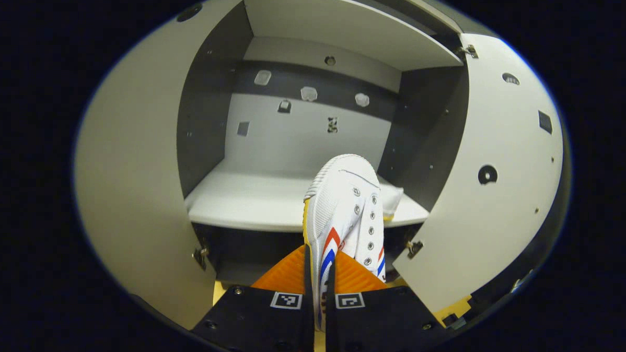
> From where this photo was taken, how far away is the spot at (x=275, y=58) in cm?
Looks like 19.0cm.
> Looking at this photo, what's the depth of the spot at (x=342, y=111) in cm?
About 26.0cm.
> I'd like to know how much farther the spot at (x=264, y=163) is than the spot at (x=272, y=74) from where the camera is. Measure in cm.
The spot at (x=264, y=163) sits 7.2cm further back.
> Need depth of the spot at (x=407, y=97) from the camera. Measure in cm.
Around 25.4cm.
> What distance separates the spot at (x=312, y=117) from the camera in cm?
Depth: 25.5cm.
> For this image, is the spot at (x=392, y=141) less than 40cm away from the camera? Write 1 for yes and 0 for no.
1
